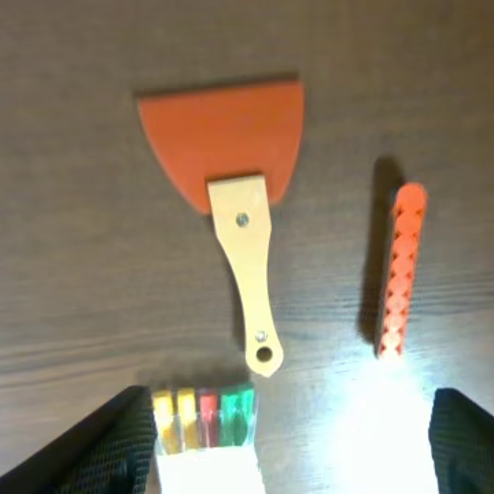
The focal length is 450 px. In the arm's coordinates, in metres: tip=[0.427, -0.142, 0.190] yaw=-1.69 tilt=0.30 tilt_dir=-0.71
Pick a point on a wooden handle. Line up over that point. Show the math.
Wooden handle: pixel (238, 194)
Where the gripper would land: (238, 248)
Offset right in the image: about 0.000 m
Offset up in the image: about 0.033 m
Image right, in the arm's axes = (cos(yaw), sin(yaw)) = (cos(-1.69), sin(-1.69)) = (-0.119, -0.993)
Image up, in the arm's axes = (-sin(yaw), cos(yaw)) = (0.993, -0.119)
Move = offset right * image right + offset up * image up = 0.000 * (-0.119, -0.993) + 0.033 * (0.993, -0.119) = (0.033, -0.004) m
New position = tip + move = (0.427, -0.142) + (0.033, -0.004) = (0.460, -0.146) m
Length of the move = sqrt(0.033^2 + (-0.004)^2) = 0.033 m
Already lined up (within 0.02 m)? 0.033 >= 0.02, so no
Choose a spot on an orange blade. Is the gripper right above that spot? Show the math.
Orange blade: pixel (225, 132)
Where the gripper would land: (238, 248)
Offset right in the image: about -0.006 m
Offset up in the image: about 0.070 m
Image right, in the arm's axes = (cos(yaw), sin(yaw)) = (cos(-1.69), sin(-1.69)) = (-0.119, -0.993)
Image up, in the arm's axes = (-sin(yaw), cos(yaw)) = (0.993, -0.119)
Move = offset right * image right + offset up * image up = -0.006 * (-0.119, -0.993) + 0.070 * (0.993, -0.119) = (0.070, -0.002) m
New position = tip + move = (0.427, -0.142) + (0.070, -0.002) = (0.497, -0.144) m
Length of the move = sqrt(0.070^2 + (-0.002)^2) = 0.070 m
Lined up (within 0.02 m)? 0.070 >= 0.02, so no
